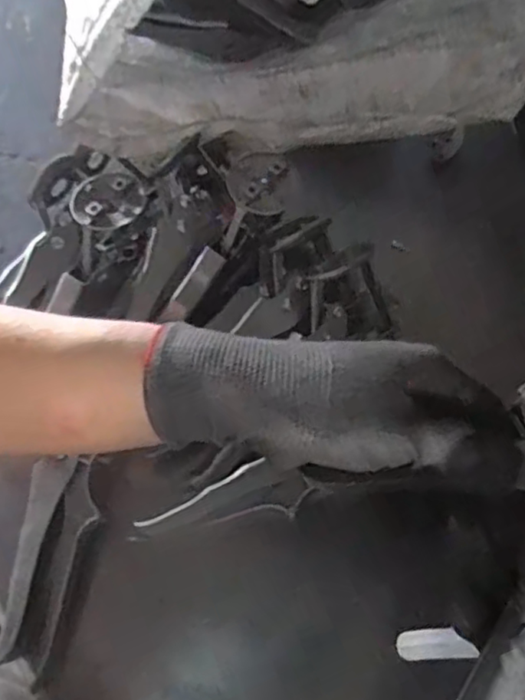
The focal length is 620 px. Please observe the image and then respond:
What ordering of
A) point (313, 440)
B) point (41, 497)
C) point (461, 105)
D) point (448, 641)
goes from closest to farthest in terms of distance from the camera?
point (313, 440) < point (448, 641) < point (41, 497) < point (461, 105)

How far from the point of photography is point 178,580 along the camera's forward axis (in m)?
0.351

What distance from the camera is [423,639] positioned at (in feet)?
0.983

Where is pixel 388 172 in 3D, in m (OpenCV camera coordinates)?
(0.089, -0.123, 0.439)

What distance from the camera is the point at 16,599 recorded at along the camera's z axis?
12.54 inches

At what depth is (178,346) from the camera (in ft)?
0.779

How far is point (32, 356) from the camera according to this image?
242mm

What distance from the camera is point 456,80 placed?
0.421 m

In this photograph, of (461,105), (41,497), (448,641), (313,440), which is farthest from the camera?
(461,105)

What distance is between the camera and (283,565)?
36.0 cm

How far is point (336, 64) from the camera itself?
1.425ft

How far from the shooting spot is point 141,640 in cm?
33.8

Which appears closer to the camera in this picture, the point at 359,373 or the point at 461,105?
the point at 359,373

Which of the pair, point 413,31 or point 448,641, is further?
point 413,31

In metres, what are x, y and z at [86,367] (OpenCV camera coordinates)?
(-0.068, 0.007, 0.239)

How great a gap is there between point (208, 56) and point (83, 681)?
436 millimetres

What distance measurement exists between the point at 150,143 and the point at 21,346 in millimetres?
227

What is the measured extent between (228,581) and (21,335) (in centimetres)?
19.5

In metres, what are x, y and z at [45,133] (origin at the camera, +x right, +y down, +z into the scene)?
(-0.172, -0.170, 0.504)

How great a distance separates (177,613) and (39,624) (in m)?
0.075

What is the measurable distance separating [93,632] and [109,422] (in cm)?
15.5

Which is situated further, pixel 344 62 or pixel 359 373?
pixel 344 62

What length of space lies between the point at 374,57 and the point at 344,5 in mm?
77
